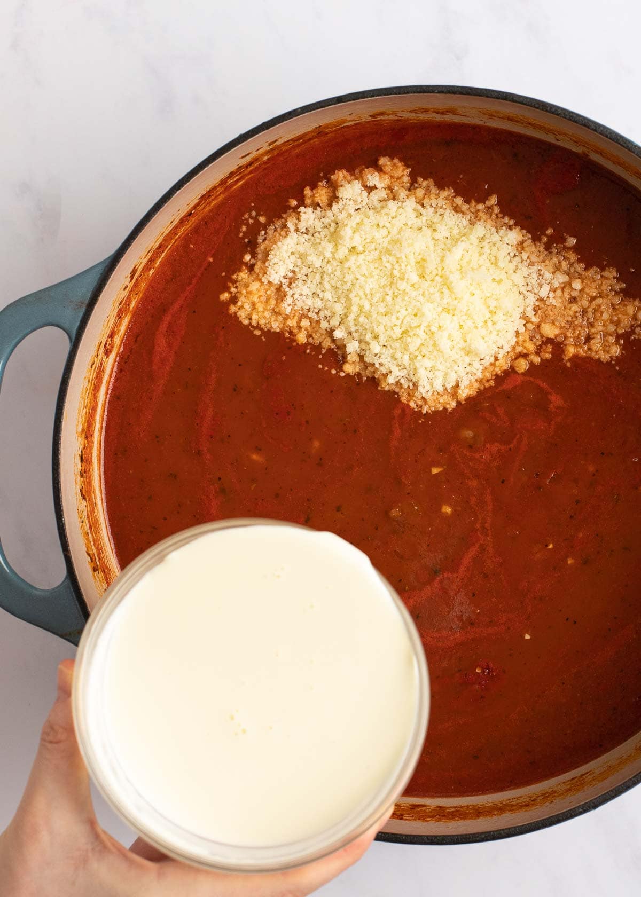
Q: will need to grip the white cream in jar at (253,690), how wide is it
In mm, please. No need to be exact.
A: 92
Q: Set the gripper width for the glass jar at (146,809): how wide is it, in mm? No need to be exact.
A: 101
Q: longest dimension the grated parmesan cheese
In mm, please. No need to be exact.
A: 143
